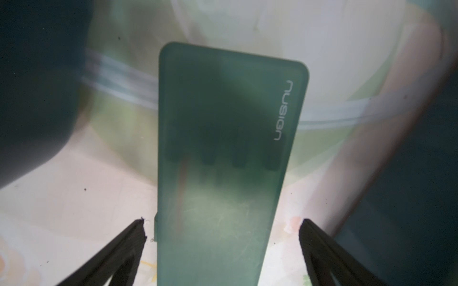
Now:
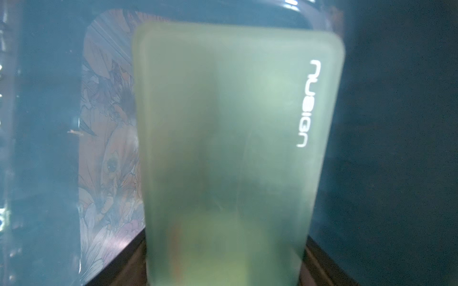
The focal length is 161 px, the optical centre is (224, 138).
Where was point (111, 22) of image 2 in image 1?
out of view
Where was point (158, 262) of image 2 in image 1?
moved
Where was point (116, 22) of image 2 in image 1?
out of view
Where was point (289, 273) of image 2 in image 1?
moved
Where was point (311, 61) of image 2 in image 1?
moved
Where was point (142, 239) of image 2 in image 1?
on the gripper
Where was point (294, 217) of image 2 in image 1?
moved
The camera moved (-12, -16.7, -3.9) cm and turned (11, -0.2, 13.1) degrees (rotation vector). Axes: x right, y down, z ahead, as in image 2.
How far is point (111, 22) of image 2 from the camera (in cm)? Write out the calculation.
In image 1: out of view, so can't triangulate
Estimated depth ≈ 9.9 cm
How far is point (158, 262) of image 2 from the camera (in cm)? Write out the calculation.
In image 1: it moved, so can't triangulate
Estimated depth ≈ 6.7 cm
